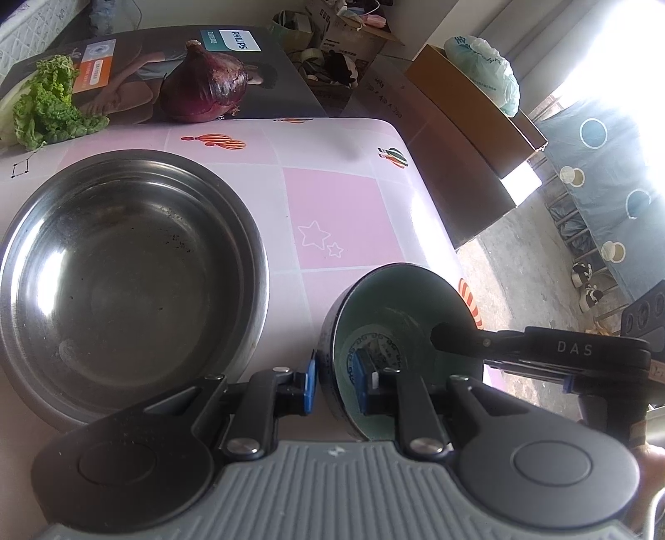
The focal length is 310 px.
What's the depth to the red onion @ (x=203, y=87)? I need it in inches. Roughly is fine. It's about 10 inches away.
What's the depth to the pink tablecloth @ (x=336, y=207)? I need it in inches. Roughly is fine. It's about 11 inches away.
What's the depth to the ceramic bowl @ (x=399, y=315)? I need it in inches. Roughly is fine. It's about 8 inches away.
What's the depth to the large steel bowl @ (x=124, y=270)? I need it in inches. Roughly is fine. It's about 6 inches away.
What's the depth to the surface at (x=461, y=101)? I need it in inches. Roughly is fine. It's about 24 inches away.
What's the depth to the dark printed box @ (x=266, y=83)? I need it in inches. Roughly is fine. It's about 15 inches away.
